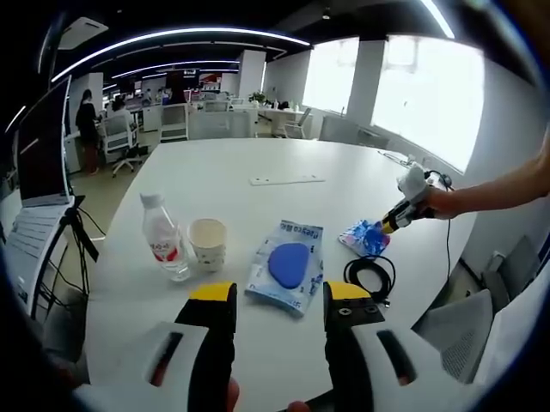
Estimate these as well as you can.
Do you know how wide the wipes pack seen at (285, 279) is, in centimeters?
About 13.8 centimeters.
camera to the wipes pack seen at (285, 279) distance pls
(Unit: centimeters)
Estimated at 31.0 centimeters.
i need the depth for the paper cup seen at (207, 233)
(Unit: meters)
Maybe 0.304 meters.
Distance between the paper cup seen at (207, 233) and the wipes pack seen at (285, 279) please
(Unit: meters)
My estimate is 0.162 meters.
